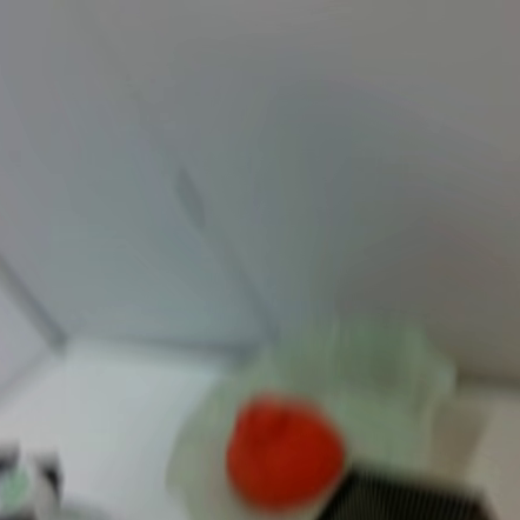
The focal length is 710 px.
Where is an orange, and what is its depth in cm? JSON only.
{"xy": [282, 452], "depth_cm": 47.2}
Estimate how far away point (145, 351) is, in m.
0.816
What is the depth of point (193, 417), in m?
0.554
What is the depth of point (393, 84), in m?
0.407
